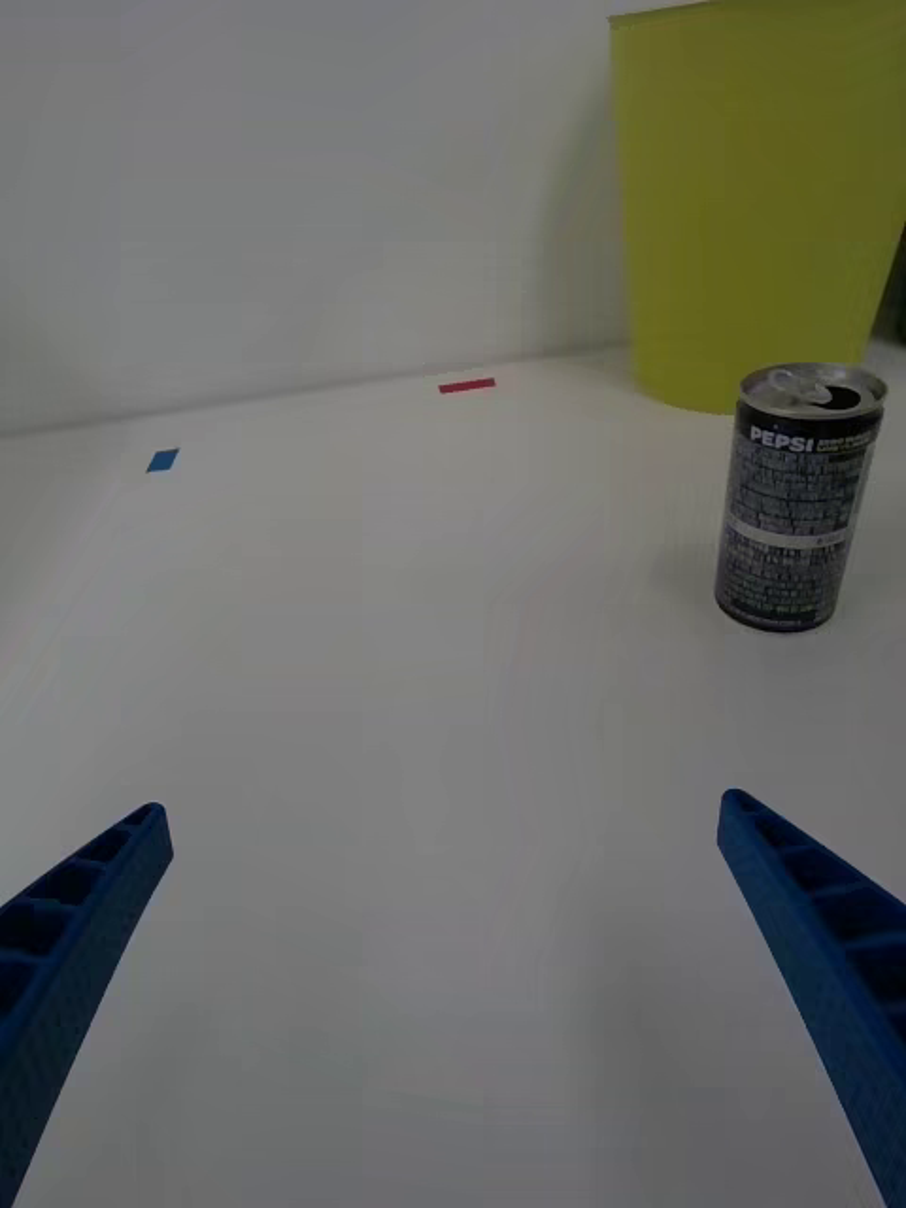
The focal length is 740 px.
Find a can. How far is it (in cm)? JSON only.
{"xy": [801, 459], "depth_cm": 27.4}
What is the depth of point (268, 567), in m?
0.415
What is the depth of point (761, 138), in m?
0.397
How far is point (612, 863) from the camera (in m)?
0.237
